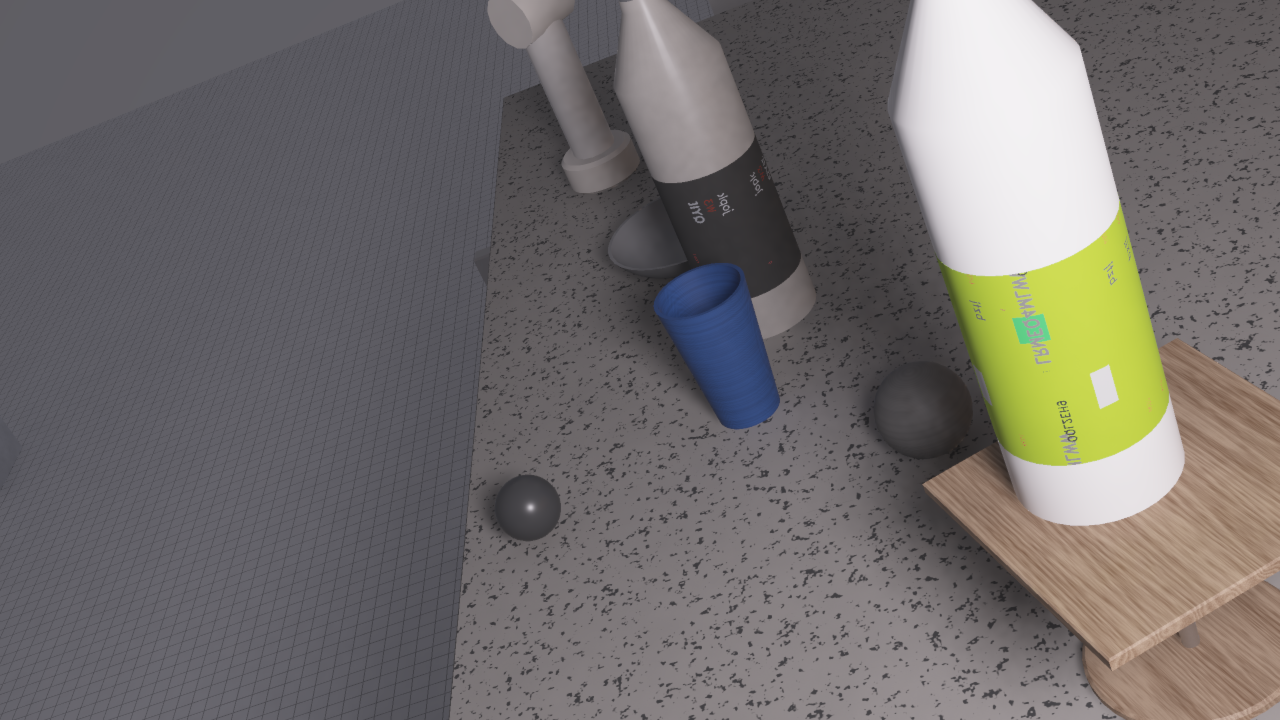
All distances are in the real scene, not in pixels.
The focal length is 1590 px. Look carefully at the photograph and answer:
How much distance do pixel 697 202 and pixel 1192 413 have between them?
0.489 meters

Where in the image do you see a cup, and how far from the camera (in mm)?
(721, 342), 1155 mm

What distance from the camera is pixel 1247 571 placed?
736 millimetres

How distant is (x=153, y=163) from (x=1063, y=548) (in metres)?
4.928

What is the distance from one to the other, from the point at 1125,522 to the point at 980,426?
311 mm

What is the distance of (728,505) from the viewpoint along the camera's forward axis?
1.136m

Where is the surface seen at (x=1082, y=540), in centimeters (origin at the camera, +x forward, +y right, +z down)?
(79.3, 22.0, 9.0)

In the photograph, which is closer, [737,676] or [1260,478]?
[1260,478]

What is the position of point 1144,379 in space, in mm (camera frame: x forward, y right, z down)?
(765, 242, 9)

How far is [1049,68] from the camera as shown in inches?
26.84

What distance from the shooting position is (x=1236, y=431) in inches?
32.07

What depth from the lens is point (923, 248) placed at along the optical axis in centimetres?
131.8

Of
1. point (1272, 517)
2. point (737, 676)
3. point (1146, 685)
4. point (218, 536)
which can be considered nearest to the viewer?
point (1272, 517)

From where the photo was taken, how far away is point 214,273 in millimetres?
4297

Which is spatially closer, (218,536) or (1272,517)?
(1272,517)

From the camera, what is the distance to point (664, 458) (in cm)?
121.3

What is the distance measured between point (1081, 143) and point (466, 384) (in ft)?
8.641

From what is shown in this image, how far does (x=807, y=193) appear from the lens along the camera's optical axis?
58.03 inches
